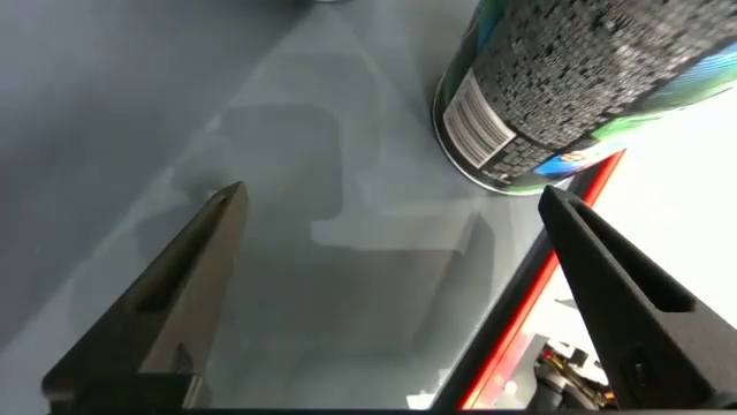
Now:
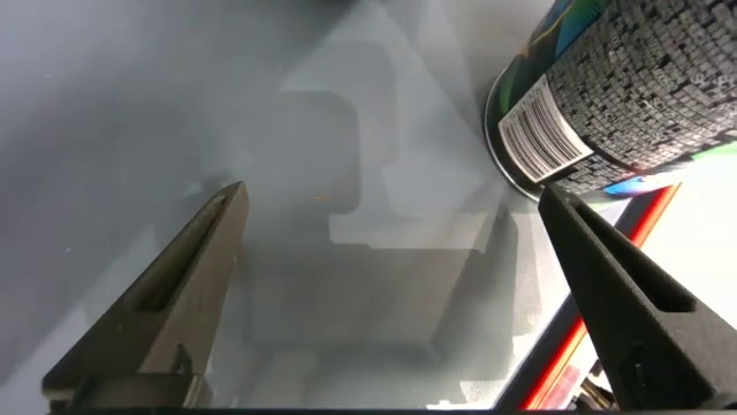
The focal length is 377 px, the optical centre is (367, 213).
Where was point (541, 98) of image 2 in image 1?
[471, 89]
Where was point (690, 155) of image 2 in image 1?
[589, 132]
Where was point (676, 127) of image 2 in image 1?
[570, 107]
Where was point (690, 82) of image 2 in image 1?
[570, 67]
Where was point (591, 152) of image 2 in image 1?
[514, 135]
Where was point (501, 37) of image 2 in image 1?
[447, 36]
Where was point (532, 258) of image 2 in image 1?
[483, 239]
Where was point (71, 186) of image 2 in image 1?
[45, 192]
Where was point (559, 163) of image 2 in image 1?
[492, 148]
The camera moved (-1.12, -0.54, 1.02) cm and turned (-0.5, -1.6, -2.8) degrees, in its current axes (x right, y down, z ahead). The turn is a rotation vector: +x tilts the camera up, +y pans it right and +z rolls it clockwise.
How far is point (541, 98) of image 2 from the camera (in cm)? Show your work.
Match in image 1: (471, 89)
Lens distortion: small
Corrected for the turn = (471, 89) rotated by (0.5, 1.6, 2.8) degrees = (489, 90)
Disparity in x = 489 − 541 = -52 px
Pixels from centre = 489 − 367 = 122 px
Depth = (focal length × move right − pixels from centre × move ahead) / disparity = (377 × (-1.12) − 122 × 1.02) / (-52) = (-422.24 − 124.44) / (-52) = -546.68 / (-52) = 10.5 cm
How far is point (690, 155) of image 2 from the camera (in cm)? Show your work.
Match in image 1: (589, 132)
Lens distortion: small
Corrected for the turn = (589, 132) rotated by (0.5, 1.6, 2.8) degrees = (608, 139)
Disparity in x = 608 − 690 = -82 px
Pixels from centre = 608 − 367 = 241 px
Depth = (focal length × move right − pixels from centre × move ahead) / disparity = (377 × (-1.12) − 241 × 1.02) / (-82) = (-422.24 − 245.82) / (-82) = -668.06 / (-82) = 8.1 cm
